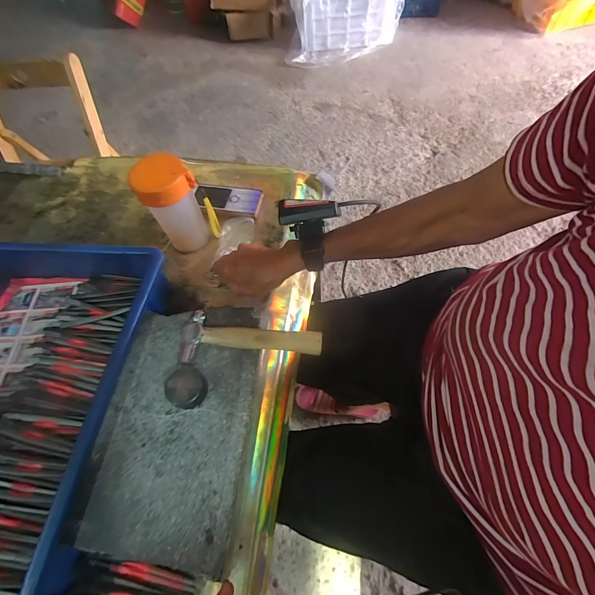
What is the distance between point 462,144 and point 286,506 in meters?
1.480

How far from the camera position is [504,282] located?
0.257 metres

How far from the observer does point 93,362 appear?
1.254ft

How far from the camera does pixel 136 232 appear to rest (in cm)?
52.8

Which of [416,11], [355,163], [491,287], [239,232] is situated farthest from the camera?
[416,11]

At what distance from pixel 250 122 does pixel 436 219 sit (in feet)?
4.796

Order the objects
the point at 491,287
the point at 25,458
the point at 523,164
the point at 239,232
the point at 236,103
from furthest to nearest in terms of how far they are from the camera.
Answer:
the point at 236,103 → the point at 239,232 → the point at 25,458 → the point at 491,287 → the point at 523,164

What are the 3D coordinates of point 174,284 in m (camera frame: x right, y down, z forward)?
(-0.180, -0.019, 0.473)

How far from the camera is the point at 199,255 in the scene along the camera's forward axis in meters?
0.498

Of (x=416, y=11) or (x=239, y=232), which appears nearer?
(x=239, y=232)

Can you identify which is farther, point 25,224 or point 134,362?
point 25,224

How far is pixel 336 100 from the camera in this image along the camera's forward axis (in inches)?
62.16

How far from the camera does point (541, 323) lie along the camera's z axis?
21.4 cm

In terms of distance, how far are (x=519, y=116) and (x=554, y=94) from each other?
0.767ft

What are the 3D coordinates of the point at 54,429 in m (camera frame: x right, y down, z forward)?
(-0.260, 0.141, 0.347)

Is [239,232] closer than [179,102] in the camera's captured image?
Yes

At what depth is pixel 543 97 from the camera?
144.1 cm

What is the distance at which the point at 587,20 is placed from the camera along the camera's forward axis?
166.2 centimetres

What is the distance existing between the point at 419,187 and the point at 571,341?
3.950 ft

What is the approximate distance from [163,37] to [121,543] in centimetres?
261.5

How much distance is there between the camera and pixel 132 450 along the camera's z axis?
31.2 cm

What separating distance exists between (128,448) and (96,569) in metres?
0.109

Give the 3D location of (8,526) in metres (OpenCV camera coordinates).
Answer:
(-0.276, 0.218, 0.309)
